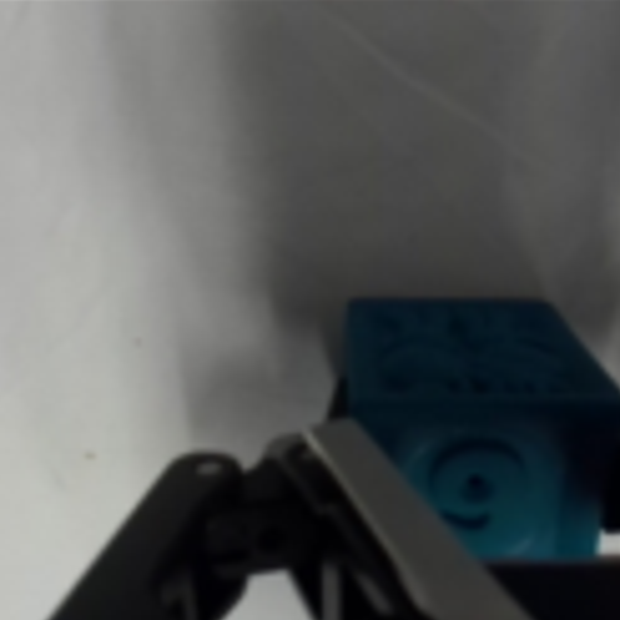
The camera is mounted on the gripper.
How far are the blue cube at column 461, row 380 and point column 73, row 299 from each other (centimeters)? 11.0 centimeters
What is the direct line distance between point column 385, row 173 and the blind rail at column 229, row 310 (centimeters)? I don't see any blind rail in this image.
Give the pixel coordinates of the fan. This image doesn't seem to have a fan in it.
